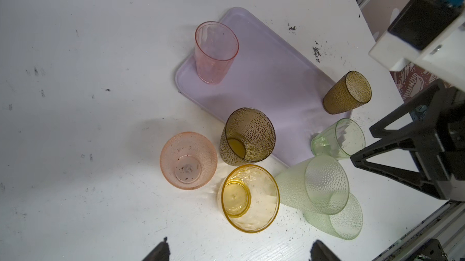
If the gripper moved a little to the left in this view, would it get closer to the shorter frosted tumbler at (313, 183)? no
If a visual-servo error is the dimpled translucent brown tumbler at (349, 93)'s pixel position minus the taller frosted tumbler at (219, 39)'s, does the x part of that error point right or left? right
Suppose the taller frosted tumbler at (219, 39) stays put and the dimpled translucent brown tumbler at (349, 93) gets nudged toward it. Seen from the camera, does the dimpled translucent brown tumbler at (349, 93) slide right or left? left
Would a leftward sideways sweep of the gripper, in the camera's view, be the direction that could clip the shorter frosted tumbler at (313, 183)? no
